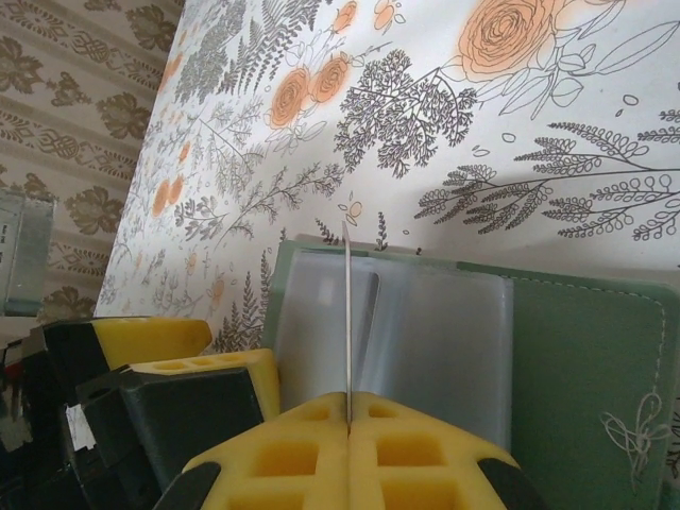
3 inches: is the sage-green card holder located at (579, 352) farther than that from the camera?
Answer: yes
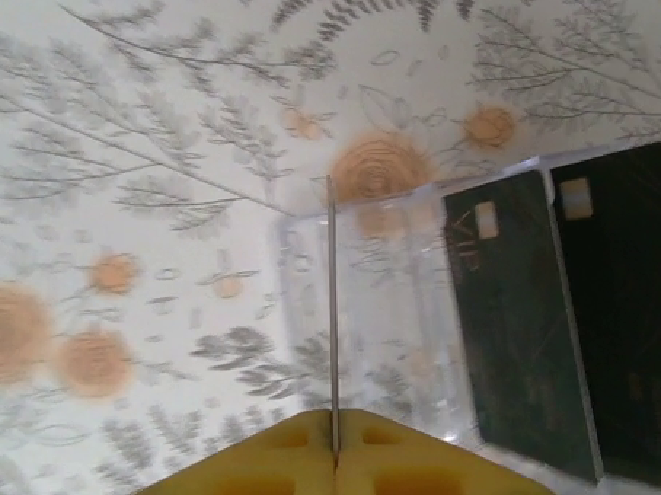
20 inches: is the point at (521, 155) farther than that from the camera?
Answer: no
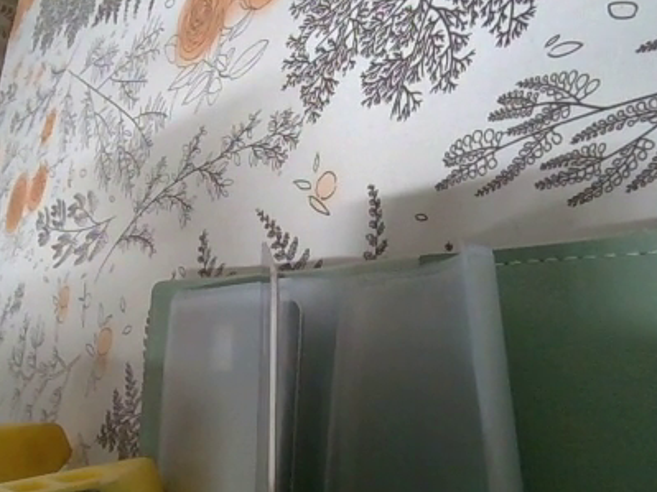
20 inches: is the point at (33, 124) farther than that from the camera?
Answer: no
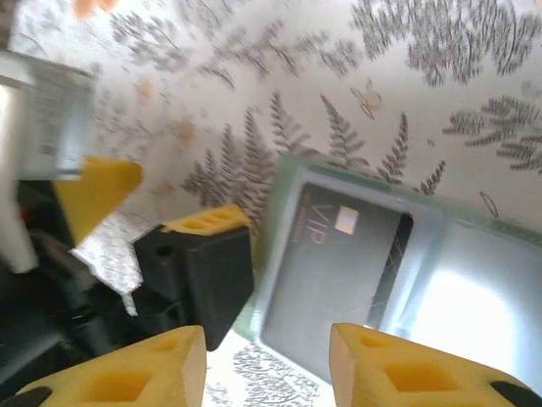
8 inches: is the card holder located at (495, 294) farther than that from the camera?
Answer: no
